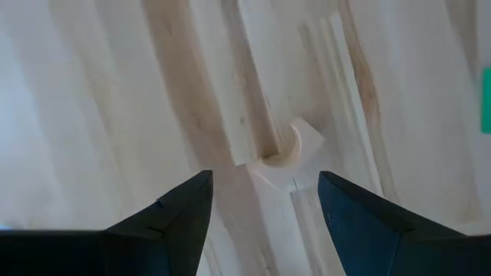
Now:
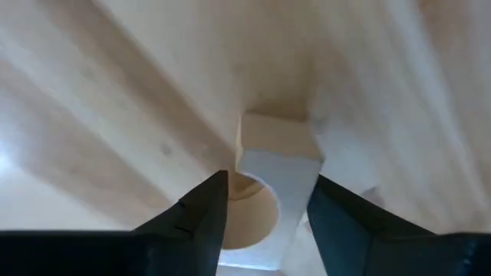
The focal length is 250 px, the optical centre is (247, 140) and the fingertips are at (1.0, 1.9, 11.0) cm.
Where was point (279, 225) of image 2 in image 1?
[299, 158]
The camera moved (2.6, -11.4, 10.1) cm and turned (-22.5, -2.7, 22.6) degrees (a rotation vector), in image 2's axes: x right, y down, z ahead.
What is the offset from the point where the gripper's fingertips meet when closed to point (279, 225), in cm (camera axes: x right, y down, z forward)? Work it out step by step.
Match in image 1: (299, 158)
Lens distortion: small
Without the rotation = (299, 158) rotated by (22.5, 2.7, -22.6) degrees = (298, 33)
Parallax in y = 33 − 225 = -192 px
Pixels from centre = 33 − 140 = -107 px
Depth = (focal length × move down − pixels from centre × move ahead) ÷ parallax = (250 × (-11.4) − (-107) × 10.1) ÷ (-192) = (-2850 − (-1080.7)) ÷ (-192) = -1769.3 ÷ (-192) = 9.2 cm
Right of the camera = (x − centre x) × depth ÷ focal length = (279 − 247) × 9.2 ÷ 250 = 1.2 cm
Down from the camera = (y − centre y) × depth ÷ focal length = (225 − 140) × 9.2 ÷ 250 = 3.1 cm
Offset = (right, down, depth) − fingertips = (1.2, 3.1, 9.2) − (1.0, 1.9, 11.0) = (0.2, 1.2, -1.8) cm
Between the fingers? yes
